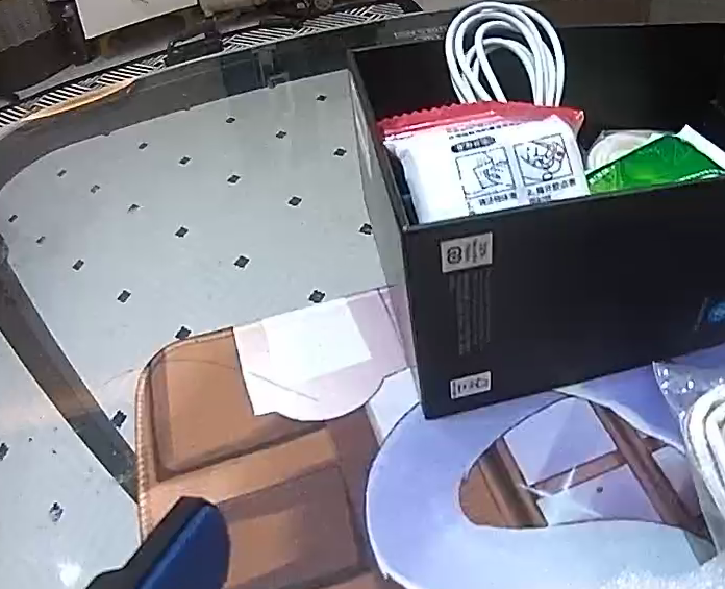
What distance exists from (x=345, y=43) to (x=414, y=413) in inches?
13.13

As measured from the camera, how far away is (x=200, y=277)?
272 mm

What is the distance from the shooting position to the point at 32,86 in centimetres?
169.0

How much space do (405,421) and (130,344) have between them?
0.404 feet

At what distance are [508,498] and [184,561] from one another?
0.343 ft

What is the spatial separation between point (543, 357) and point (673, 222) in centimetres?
5.6

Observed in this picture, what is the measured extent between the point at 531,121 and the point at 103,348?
7.47 inches

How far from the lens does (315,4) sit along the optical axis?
65.86 inches

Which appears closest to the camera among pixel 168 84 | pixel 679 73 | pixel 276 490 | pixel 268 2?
pixel 276 490

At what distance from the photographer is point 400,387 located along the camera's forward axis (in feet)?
0.679

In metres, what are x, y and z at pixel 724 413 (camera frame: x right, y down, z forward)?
(0.081, 0.027, 0.127)

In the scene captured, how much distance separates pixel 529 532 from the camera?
16.4 cm

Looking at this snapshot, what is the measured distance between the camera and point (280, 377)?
0.712 ft

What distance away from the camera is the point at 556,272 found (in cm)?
16.1

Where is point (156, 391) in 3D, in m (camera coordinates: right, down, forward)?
(-0.075, 0.033, 0.220)

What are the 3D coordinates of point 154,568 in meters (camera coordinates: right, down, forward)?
(-0.034, 0.041, 0.090)

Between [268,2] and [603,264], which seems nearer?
[603,264]

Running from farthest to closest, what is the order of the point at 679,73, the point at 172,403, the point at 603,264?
the point at 679,73, the point at 172,403, the point at 603,264

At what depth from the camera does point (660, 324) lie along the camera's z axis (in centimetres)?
18.3

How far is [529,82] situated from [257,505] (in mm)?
172

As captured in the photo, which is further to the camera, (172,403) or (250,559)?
(172,403)

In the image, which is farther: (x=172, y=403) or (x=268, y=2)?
(x=268, y=2)

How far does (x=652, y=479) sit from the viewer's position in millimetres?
168
